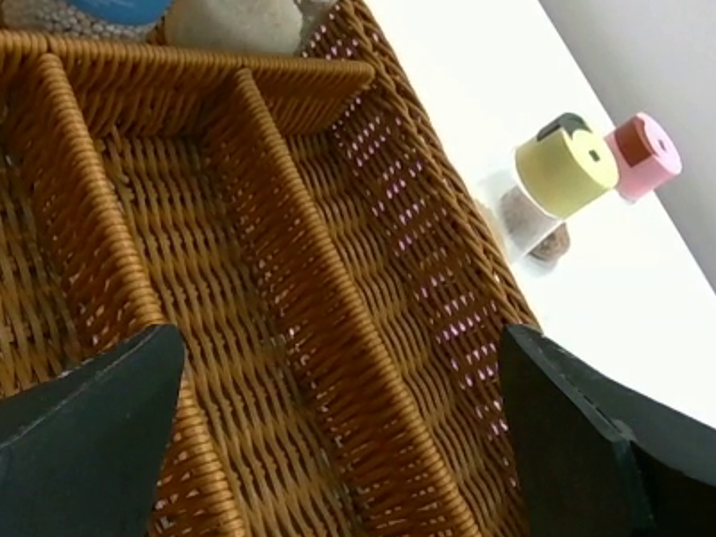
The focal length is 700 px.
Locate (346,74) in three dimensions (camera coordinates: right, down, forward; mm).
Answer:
(-6, -96, 344)

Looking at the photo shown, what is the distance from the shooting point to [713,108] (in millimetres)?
692

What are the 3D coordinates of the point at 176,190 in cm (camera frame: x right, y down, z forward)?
(-8.1, -3.5, 30.9)

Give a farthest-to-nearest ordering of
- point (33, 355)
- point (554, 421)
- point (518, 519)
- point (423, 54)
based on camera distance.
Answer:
point (423, 54) → point (518, 519) → point (33, 355) → point (554, 421)

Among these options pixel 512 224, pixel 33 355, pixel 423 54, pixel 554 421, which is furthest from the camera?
pixel 423 54

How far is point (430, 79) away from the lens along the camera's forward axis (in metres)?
0.515

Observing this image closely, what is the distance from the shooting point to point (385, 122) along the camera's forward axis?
1.187ft

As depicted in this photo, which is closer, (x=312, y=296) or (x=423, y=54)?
(x=312, y=296)

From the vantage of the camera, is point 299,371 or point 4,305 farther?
point 299,371

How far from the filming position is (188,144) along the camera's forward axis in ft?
1.072

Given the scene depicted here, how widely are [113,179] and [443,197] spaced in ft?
0.506

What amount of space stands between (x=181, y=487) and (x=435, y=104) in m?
0.362

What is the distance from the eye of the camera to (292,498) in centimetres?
27.5

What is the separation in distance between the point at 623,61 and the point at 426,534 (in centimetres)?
63.7

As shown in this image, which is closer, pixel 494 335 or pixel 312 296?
pixel 312 296

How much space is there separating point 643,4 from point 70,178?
0.675 meters

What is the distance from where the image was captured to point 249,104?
0.293 meters

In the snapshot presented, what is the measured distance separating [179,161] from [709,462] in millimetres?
282

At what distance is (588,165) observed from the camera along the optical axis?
1.159ft

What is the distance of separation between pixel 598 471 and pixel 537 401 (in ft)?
0.096

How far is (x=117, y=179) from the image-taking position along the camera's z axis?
295 mm

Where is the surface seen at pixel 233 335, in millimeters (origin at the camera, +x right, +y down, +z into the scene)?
(-52, 28, 293)

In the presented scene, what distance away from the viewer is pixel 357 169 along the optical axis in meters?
0.380
